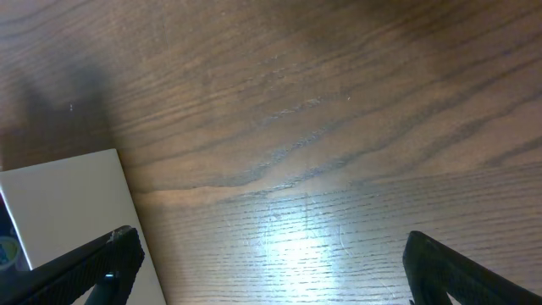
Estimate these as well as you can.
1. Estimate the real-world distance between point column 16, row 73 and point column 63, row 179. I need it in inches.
7 in
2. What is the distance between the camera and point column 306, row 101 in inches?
8 in
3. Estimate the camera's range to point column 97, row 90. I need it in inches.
10 in
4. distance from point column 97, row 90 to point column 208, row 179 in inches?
5 in
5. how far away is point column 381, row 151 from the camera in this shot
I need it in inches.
7 in
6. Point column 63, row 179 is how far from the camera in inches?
8 in
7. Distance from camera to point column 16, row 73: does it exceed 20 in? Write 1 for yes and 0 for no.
0
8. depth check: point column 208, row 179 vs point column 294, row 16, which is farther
Point column 208, row 179
